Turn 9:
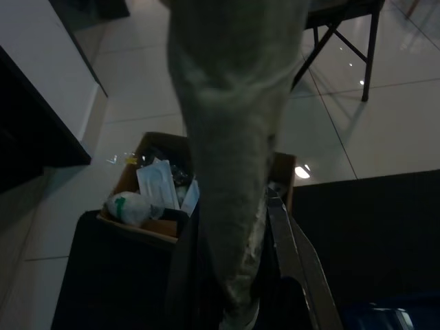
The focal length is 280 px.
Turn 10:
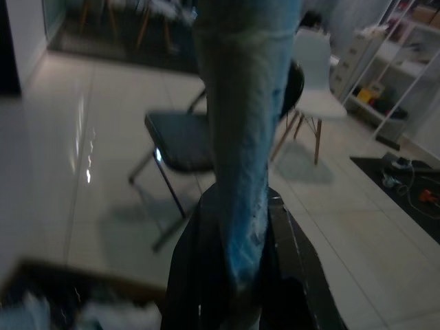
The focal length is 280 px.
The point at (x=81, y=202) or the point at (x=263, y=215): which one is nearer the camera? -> The point at (x=263, y=215).
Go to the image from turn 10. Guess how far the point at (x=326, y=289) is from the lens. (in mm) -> 64 millimetres.
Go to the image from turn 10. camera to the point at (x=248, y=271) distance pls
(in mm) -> 65 millimetres.
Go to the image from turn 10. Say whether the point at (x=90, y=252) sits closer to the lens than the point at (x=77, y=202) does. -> Yes.
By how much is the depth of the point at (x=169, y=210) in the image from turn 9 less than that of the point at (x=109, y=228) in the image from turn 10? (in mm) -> 324 millimetres.
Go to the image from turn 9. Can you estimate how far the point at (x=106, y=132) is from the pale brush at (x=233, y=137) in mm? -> 1056 millimetres.
